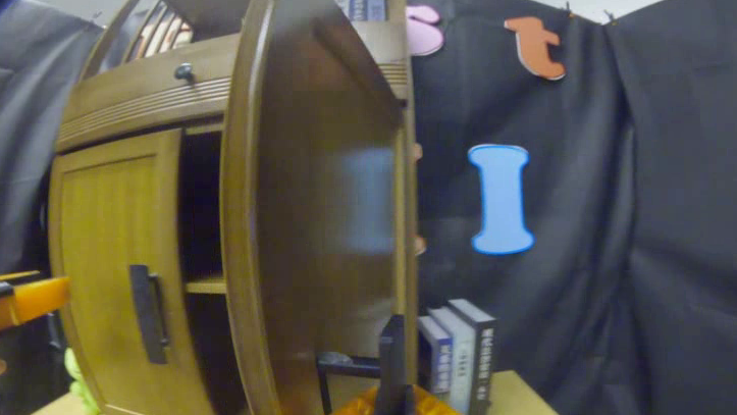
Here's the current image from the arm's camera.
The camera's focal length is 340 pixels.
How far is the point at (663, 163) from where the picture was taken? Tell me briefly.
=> Looks like 0.750 m.
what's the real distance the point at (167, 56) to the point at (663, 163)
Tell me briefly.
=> Roughly 1.343 m in a straight line.
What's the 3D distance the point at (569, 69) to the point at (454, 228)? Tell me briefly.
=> Around 0.792 m, point to point.
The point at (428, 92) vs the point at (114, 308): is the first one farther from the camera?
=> Yes.
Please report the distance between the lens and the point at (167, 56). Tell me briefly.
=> 0.408 m or so.
